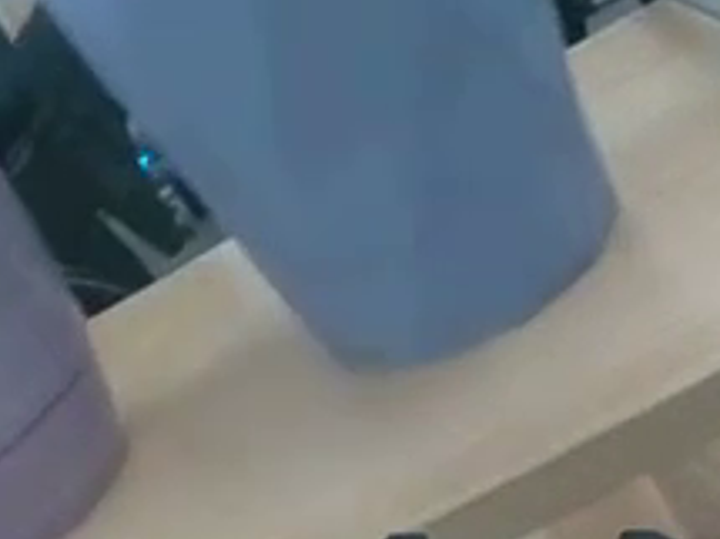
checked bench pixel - not in this picture
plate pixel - no plate in view
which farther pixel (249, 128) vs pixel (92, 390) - pixel (92, 390)
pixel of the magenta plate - not in this picture
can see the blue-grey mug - yes
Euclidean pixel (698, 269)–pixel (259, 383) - 0.107 metres
